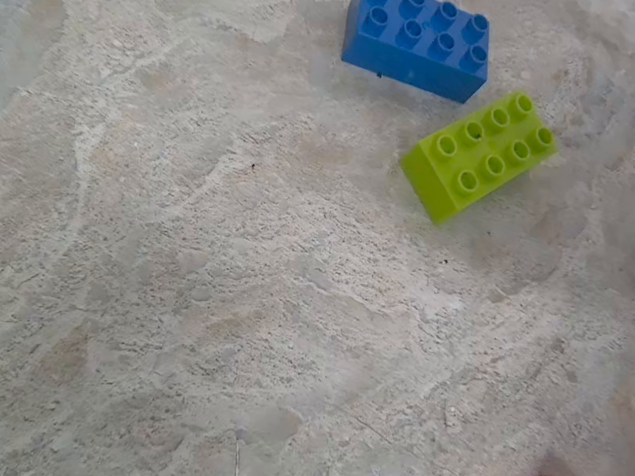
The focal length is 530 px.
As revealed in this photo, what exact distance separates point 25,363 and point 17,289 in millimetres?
23

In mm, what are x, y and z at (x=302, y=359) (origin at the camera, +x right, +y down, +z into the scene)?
(-6, 42, 192)

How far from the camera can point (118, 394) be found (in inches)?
6.71

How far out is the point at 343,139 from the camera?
0.225 metres

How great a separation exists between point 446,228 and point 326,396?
85 mm

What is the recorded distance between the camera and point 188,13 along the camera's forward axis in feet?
0.721

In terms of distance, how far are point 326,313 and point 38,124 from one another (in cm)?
12.3

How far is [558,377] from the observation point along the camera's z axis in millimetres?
223

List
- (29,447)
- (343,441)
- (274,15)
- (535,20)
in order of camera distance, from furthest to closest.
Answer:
(535,20) > (274,15) > (343,441) > (29,447)

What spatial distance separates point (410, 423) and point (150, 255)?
0.365ft

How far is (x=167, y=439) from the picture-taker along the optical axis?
0.171m

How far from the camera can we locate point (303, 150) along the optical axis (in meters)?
0.217

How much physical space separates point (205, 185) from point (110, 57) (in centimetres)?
6.0

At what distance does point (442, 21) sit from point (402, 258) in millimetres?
100

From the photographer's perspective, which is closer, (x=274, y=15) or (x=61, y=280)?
(x=61, y=280)

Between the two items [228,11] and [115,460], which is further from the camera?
[228,11]

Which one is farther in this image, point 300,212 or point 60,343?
point 300,212

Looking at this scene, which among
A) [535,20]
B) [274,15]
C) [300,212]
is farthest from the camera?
[535,20]

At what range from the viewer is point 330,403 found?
0.626ft

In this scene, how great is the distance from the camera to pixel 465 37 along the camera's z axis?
23.8 centimetres

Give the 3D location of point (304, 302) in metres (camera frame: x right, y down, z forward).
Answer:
(-0.005, 0.023, 0.199)

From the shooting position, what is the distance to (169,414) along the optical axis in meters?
0.173

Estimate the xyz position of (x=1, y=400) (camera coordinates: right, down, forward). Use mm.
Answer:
(-98, 47, 160)
